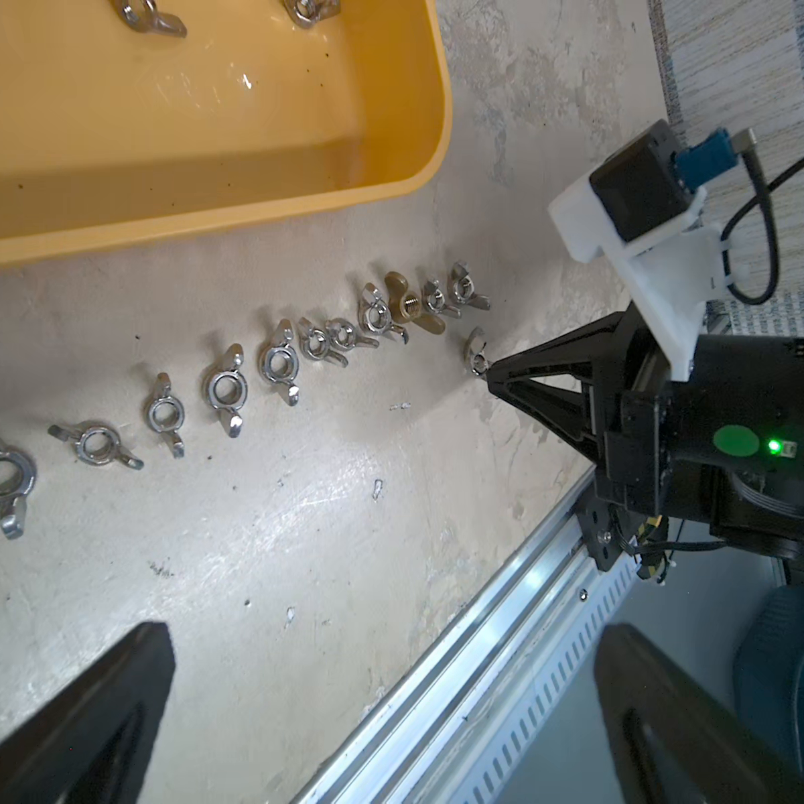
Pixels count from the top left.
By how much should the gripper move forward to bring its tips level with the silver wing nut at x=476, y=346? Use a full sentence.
The forward offset of the silver wing nut at x=476, y=346 from the gripper's fingertips along the gripper's axis is 238 millimetres.
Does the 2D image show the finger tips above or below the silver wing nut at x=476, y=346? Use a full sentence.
In the 2D image, the finger tips are below the silver wing nut at x=476, y=346.
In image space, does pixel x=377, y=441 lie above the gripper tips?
Yes.
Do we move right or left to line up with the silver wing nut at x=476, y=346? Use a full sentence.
In the photo, the silver wing nut at x=476, y=346 is found to the right of the gripper.
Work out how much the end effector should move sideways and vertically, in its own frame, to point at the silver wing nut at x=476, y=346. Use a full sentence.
The sideways and vertical offset from the gripper's axis to the silver wing nut at x=476, y=346 is 62 millimetres right and 30 millimetres down.
